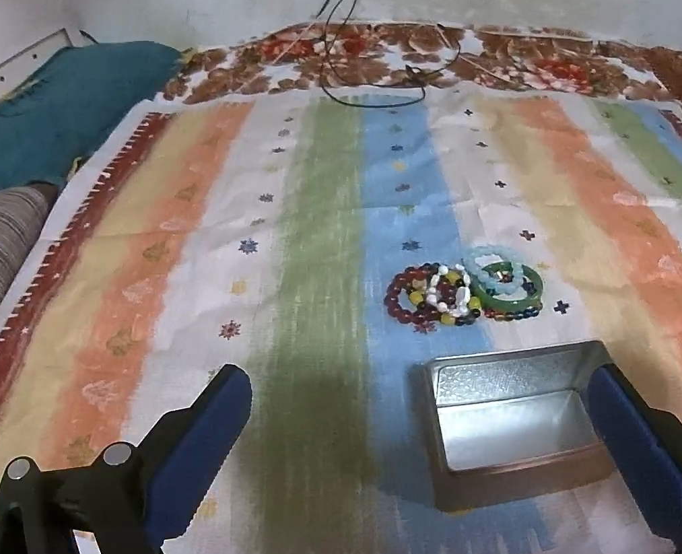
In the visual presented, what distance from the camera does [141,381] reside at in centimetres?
35.3

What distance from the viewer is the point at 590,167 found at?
55.5cm

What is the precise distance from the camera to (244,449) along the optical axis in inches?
11.86

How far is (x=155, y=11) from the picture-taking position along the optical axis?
2.986ft

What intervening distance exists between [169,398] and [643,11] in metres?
1.403

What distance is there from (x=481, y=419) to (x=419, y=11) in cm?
100.6

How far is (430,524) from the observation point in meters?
0.246

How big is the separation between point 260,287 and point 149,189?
1.034 ft

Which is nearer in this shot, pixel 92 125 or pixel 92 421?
pixel 92 421

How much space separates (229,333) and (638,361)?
0.393 metres

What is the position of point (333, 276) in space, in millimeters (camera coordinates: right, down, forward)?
(-8, -1, 436)

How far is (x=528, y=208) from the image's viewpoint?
487 mm

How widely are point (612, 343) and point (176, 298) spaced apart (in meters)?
0.449

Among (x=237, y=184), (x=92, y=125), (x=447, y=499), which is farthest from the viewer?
(x=92, y=125)

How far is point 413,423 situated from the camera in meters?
0.311

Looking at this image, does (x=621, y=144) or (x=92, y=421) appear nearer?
(x=92, y=421)

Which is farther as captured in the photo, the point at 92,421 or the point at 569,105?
the point at 569,105

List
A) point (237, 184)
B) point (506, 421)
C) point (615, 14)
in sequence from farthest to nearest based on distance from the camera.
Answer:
point (615, 14), point (237, 184), point (506, 421)

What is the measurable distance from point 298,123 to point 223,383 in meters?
0.664

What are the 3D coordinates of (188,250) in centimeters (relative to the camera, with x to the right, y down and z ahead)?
(-18.7, -3.0, 48.0)

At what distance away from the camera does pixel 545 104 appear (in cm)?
72.4

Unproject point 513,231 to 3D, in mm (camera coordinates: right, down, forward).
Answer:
(203, -54, 458)

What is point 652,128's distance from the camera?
2.137ft
